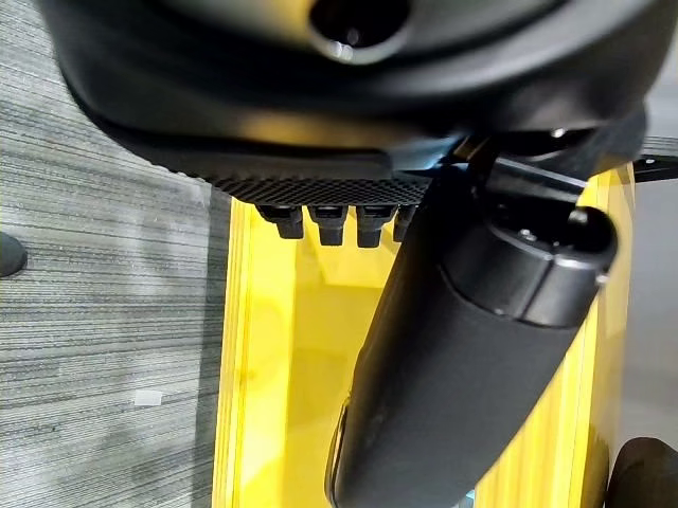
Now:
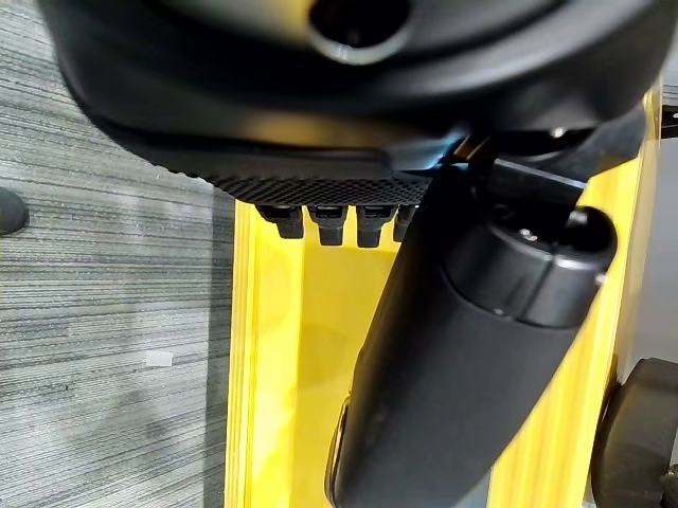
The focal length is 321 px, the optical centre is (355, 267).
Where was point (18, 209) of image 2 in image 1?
[17, 252]
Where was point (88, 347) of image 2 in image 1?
[77, 387]
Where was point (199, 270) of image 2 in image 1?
[192, 307]
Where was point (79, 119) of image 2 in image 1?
[82, 167]
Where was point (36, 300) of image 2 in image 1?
[28, 340]
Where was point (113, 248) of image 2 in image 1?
[108, 288]
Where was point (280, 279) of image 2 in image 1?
[270, 318]
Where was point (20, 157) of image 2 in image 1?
[22, 203]
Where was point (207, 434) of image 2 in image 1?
[194, 476]
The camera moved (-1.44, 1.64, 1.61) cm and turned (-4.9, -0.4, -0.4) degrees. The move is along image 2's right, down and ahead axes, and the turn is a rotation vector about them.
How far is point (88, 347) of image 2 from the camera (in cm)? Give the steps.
Match in image 1: (77, 387)
Lens distortion: small
Without the rotation = (77, 387) rotated by (4.9, 0.4, 0.4) degrees = (88, 354)
Parallax in y = 354 - 347 = 7 px, too small to triangulate
Depth by eye: about 49.0 cm
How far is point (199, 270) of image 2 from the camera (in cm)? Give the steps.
Match in image 1: (192, 307)
Lens distortion: small
Without the rotation = (192, 307) rotated by (4.9, 0.4, 0.4) degrees = (196, 278)
Parallax in y = 278 - 270 = 8 px, too small to triangulate
Depth by eye: about 59.1 cm
